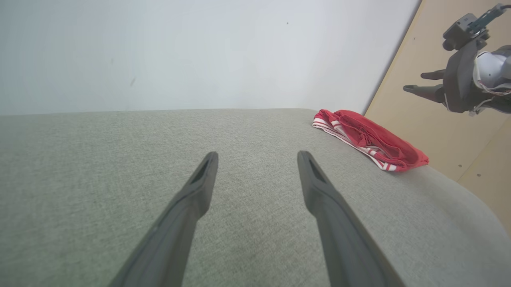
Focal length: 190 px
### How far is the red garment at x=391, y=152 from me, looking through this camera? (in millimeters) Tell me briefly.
From the lens, the red garment at x=391, y=152 is about 297 mm away.

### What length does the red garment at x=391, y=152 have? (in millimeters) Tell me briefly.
Taking its longest dimension, the red garment at x=391, y=152 measures about 182 mm.

